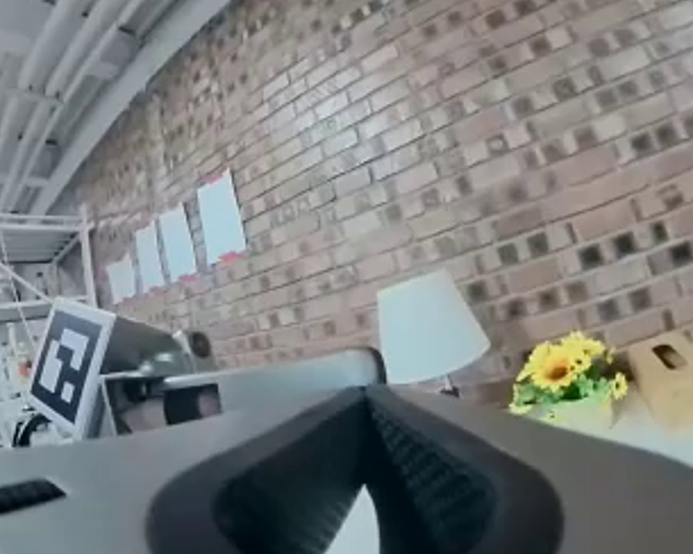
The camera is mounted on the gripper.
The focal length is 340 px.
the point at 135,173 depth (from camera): 59.3in
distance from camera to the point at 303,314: 40.4in
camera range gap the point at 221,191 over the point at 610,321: 21.6in
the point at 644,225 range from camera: 21.8in
